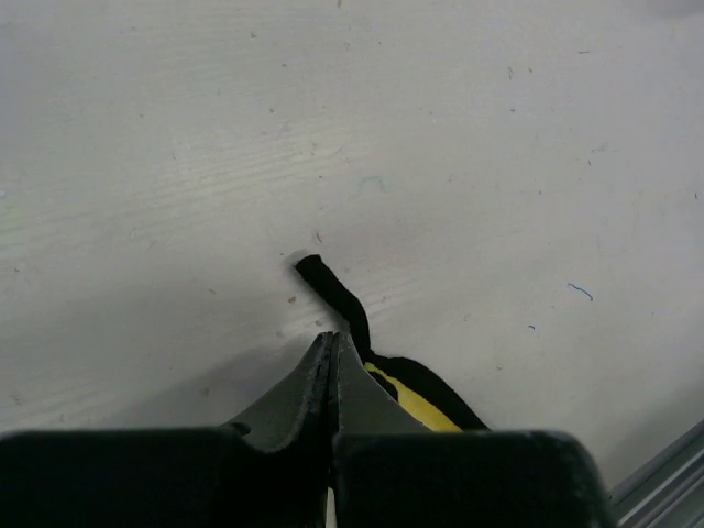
Operator: Between the spot at 54,35 and the spot at 381,351, which is further from where the shot was taken?
Robot: the spot at 381,351
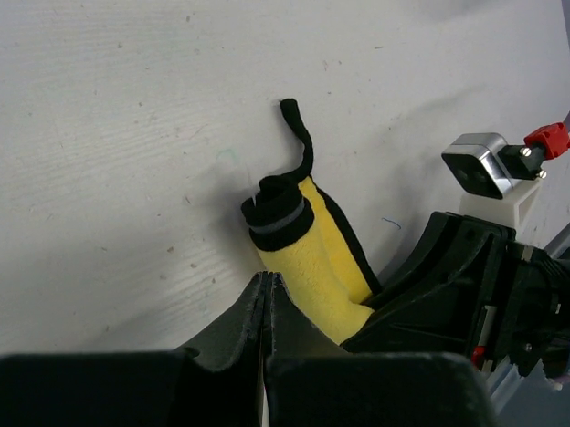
Operator: Between the spot at 148,116 and the spot at 364,131, which is further from where the shot was taken?
Robot: the spot at 364,131
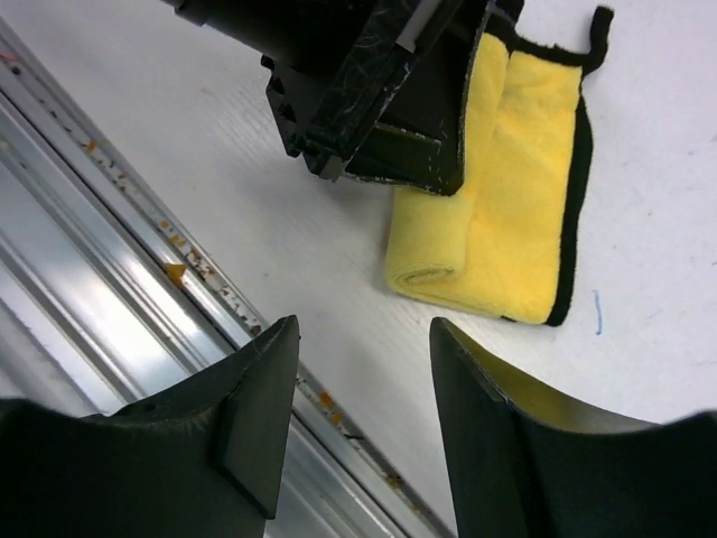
Operator: Between the spot at 552,33 and the spot at 329,427, which is further from where the shot was taken?
Robot: the spot at 552,33
